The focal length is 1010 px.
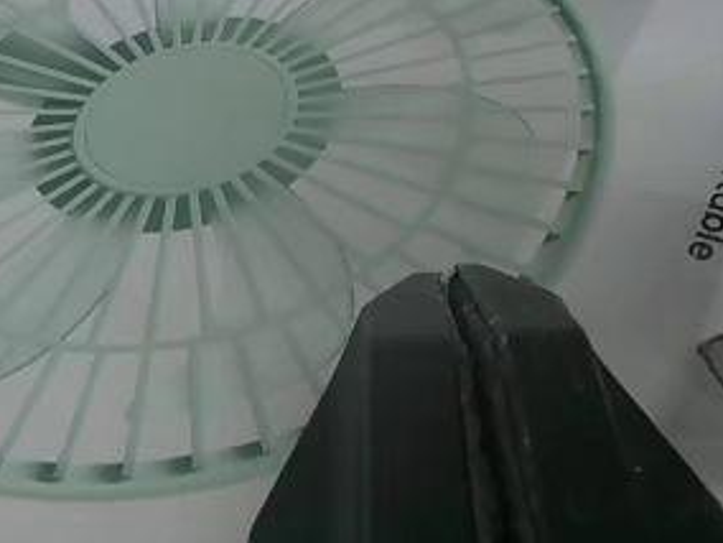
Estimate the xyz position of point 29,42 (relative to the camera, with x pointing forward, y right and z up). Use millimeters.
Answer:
(148, -49, 34)

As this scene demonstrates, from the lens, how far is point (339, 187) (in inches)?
4.76

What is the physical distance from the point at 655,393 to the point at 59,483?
6.0 centimetres

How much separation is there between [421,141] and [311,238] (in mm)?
20

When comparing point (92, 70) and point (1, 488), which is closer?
point (1, 488)

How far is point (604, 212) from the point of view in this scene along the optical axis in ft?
0.371

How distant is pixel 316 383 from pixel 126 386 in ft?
0.066

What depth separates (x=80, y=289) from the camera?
0.115m

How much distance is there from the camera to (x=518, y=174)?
11.8 centimetres

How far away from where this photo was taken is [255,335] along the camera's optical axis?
10.8 centimetres

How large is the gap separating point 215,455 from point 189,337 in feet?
0.050

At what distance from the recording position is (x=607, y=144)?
4.71 inches

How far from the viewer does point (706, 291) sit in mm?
105

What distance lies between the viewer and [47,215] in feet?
0.406

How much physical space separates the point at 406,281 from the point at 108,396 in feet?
0.109

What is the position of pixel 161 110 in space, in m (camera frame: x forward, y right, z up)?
(0.134, -0.027, 0.022)

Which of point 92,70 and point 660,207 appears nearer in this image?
point 660,207

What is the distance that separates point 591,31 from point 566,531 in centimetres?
8.8

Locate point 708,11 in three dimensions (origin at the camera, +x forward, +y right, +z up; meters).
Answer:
(0.133, 0.047, 0.035)

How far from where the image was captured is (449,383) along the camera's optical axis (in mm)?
79
